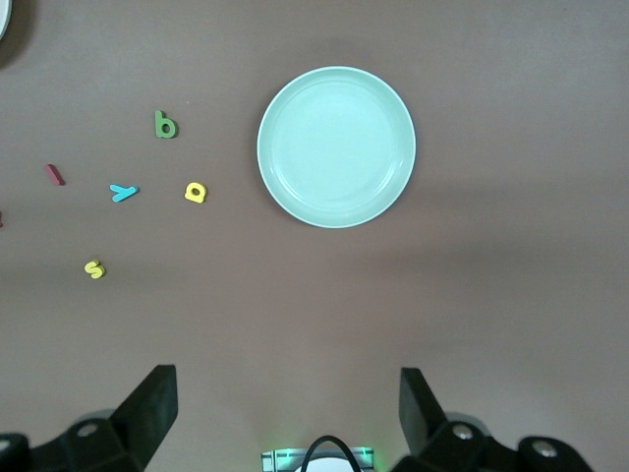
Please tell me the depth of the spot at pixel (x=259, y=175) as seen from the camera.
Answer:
Around 506 millimetres
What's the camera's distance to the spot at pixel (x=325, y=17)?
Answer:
Around 448 millimetres
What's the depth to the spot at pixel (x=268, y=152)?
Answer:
Around 482 millimetres
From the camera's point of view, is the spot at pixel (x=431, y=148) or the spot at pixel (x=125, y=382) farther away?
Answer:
The spot at pixel (x=125, y=382)
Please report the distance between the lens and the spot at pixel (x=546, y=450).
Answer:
Around 94 millimetres
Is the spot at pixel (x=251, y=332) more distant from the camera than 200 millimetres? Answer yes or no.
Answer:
Yes
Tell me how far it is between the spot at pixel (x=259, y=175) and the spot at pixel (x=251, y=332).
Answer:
Around 243 millimetres
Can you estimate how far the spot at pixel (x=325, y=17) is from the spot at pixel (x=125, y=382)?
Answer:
Around 609 millimetres
